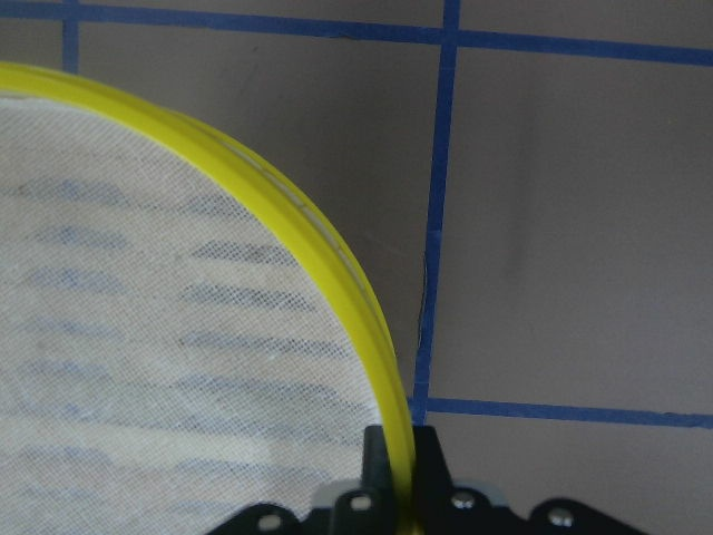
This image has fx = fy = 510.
Prompt: depth from camera for the surface at (656, 336)
Response: 13.7 in

Prompt: At what distance from the camera does the surface at (616, 90) appear?
Response: 12.8 in

Prompt: Could you estimate how far the surface at (285, 340) is from the camera?
Response: 6.2 in

Prompt: Give me the depth of the surface at (471, 268).
Response: 13.4 in

Prompt: How far does the surface at (495, 300) lie from the point of view of this shot?
Response: 13.5 in

Prompt: Is the surface at (340, 83) out past 5 in from the camera? Reply YES or NO.
Response: YES

Prompt: Estimate the camera's range to the surface at (625, 27).
Response: 12.6 in

